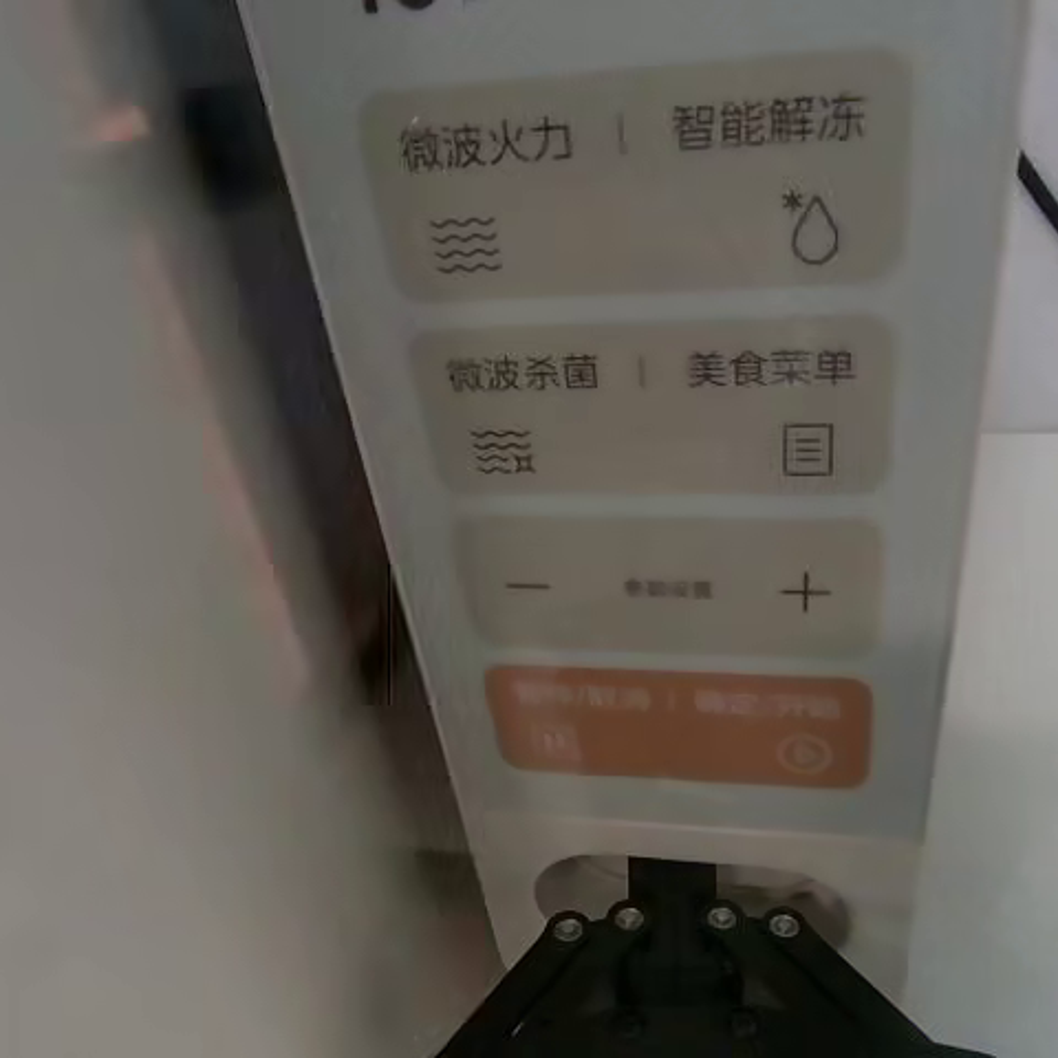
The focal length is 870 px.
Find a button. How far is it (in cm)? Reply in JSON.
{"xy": [823, 889], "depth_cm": 14.9}
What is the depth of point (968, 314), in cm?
9.4
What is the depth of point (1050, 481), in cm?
36.1
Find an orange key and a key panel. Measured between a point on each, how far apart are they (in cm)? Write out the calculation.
Orange key: at (675, 730), depth ≈ 13.4 cm
Key panel: at (649, 441), depth ≈ 10.9 cm
Offset in the image plane ≈ 4.2 cm
Depth offset = 13.4 - 10.9 = 2.5 cm
Distance = √(offset in the image plane² + depth offset²) = √(4.2² + 2.5²) = 4.9 cm
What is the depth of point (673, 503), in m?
0.113
